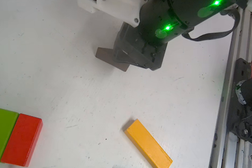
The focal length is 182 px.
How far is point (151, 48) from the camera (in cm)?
25.2
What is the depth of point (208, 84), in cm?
41.6
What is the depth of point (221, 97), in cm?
42.3
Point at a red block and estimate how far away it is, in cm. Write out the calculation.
Position in the image: (23, 140)
Opposite edges: (10, 136), (35, 145)
Size in the image = √((35 − 10)² + (145 − 136)²) = 27 px
True size ≈ 3.3 cm
Depth = focal length × true size ÷ size in the image = 182 × 3.3 ÷ 27 = 22.2 cm
